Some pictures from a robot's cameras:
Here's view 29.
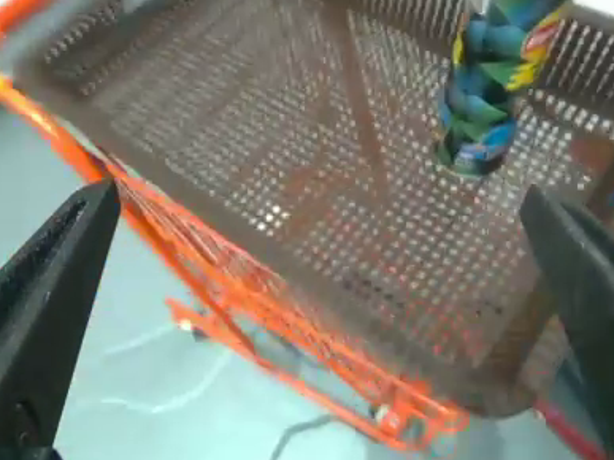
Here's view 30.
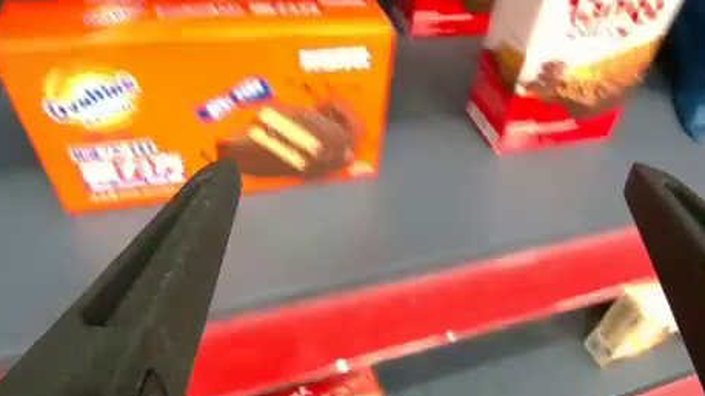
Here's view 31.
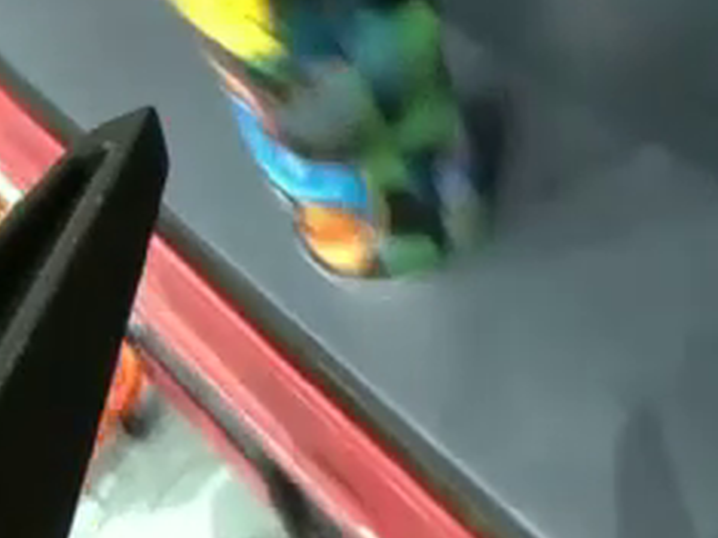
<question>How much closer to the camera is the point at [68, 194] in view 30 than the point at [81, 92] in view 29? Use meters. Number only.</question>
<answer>0.287</answer>
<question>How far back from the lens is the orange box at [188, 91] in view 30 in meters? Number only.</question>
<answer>0.259</answer>
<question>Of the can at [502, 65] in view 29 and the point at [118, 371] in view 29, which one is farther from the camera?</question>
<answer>point at [118, 371] in view 29</answer>
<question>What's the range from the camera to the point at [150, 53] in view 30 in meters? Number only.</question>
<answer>0.242</answer>
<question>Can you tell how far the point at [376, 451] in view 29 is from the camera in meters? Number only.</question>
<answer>1.181</answer>
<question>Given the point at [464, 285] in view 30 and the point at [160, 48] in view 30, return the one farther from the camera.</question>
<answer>point at [464, 285] in view 30</answer>
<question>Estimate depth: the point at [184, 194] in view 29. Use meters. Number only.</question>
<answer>0.454</answer>
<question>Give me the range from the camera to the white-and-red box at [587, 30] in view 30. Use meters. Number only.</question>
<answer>0.290</answer>
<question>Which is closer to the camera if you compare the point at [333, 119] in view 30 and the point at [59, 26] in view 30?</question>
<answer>point at [59, 26] in view 30</answer>
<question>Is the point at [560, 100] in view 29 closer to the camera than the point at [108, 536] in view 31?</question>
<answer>yes</answer>
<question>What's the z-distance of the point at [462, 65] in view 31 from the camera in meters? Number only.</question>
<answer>0.368</answer>
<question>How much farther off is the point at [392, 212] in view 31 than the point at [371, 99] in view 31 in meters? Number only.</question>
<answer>0.038</answer>
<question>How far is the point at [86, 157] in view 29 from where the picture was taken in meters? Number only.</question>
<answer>0.512</answer>
